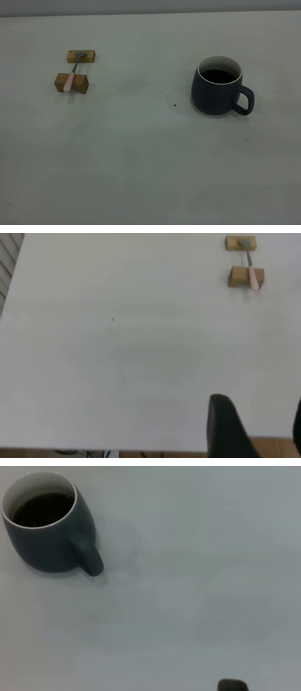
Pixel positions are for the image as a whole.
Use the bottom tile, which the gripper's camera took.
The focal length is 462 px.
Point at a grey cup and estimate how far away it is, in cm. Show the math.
Pixel: (50, 532)
Edge pixels: (38, 472), (59, 572)
Apparent size = sqrt((59 - 38)**2 + (572 - 472)**2) = 102 px
Actual size ~ 11.4 cm
Distance = focal length * actual size / apparent size = 462 * 11.4 / 102 = 51.6 cm
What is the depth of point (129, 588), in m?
0.537
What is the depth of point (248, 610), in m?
0.525
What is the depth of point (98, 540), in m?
0.571
